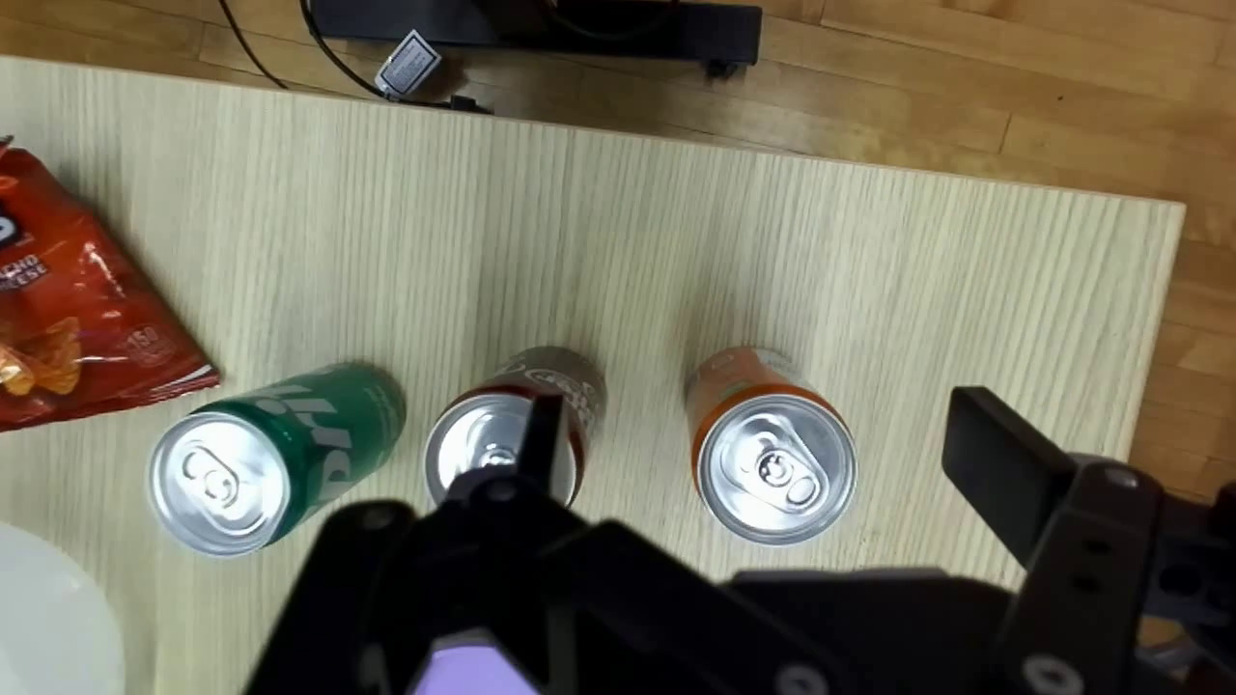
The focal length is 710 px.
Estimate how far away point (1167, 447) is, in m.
1.077
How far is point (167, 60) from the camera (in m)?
1.058
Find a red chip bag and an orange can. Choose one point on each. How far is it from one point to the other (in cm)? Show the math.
Red chip bag: at (100, 355), depth ≈ 32.5 cm
Orange can: at (774, 461), depth ≈ 23.5 cm
Difference in the image plane ≈ 29.2 cm
Depth difference = 32.5 − 23.5 = 9.0 cm
Straight-line distance = √(difference in the image plane² + depth difference²) = √(29.2² + 9.0²) = 30.6 cm
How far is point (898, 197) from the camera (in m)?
0.332
